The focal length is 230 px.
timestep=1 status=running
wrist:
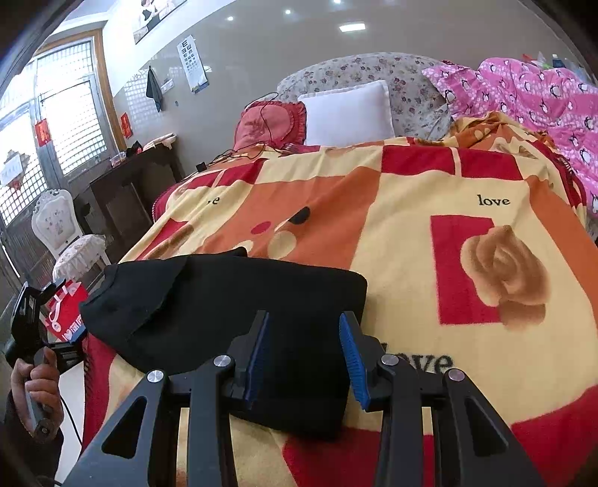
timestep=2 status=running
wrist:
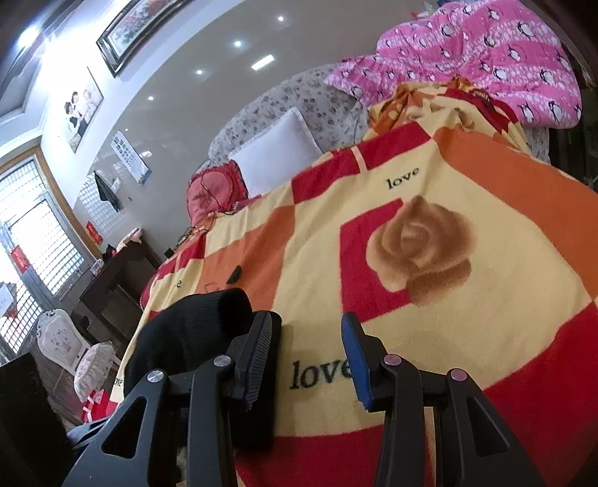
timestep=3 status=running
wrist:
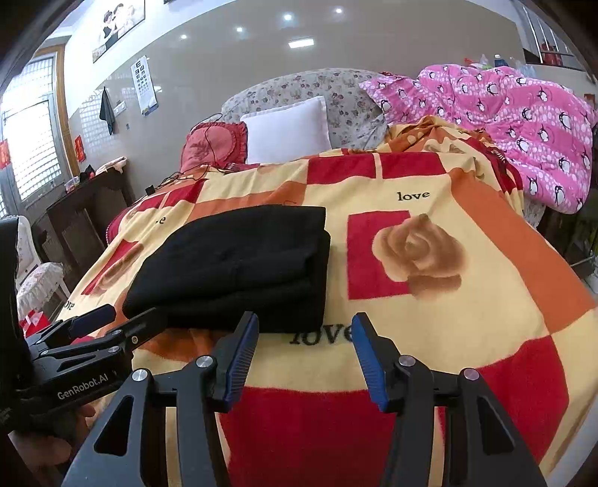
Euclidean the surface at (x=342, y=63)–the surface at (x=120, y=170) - 1.861 meters
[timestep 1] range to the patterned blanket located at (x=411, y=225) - 0.243 meters
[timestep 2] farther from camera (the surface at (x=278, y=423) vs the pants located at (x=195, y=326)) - the pants located at (x=195, y=326)
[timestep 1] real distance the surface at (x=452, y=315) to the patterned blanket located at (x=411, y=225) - 0.128 meters
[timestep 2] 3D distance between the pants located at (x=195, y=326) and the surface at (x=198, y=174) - 1.091 meters
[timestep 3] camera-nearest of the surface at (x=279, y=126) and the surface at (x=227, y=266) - the surface at (x=227, y=266)
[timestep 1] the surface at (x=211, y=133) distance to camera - 1.476 meters
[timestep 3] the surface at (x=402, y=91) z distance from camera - 0.784 meters
